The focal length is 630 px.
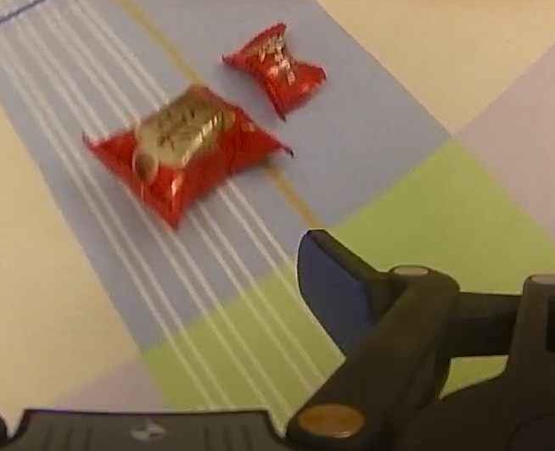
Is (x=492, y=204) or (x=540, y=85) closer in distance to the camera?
(x=492, y=204)

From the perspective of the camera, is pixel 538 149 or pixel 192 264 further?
pixel 538 149

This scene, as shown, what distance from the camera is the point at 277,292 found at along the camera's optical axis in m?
0.226

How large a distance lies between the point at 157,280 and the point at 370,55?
0.136 metres

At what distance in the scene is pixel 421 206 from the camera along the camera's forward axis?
24.4 cm

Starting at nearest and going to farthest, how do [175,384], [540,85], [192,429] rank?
[192,429], [175,384], [540,85]

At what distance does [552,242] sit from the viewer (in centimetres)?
23.8

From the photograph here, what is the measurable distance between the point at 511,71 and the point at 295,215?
4.93 inches

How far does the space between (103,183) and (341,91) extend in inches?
4.19

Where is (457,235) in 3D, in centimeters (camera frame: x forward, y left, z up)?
(23.9, -7.0, -0.6)

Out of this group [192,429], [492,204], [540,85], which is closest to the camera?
[192,429]

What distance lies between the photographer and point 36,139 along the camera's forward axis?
0.248 metres

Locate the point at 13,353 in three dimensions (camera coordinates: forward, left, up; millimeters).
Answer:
(209, 90, -48)

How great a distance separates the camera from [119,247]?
23.0 centimetres

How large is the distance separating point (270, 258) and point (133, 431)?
0.168 metres

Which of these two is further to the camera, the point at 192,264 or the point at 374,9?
the point at 374,9

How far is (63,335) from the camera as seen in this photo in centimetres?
21.4

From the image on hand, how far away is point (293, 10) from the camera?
286 millimetres

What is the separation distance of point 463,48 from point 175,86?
0.443ft

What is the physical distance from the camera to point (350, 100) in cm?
26.4

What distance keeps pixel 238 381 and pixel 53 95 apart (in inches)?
5.74

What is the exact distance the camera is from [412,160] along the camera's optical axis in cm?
25.3

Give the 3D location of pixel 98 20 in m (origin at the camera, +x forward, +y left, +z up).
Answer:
(0.278, 0.084, 0.096)
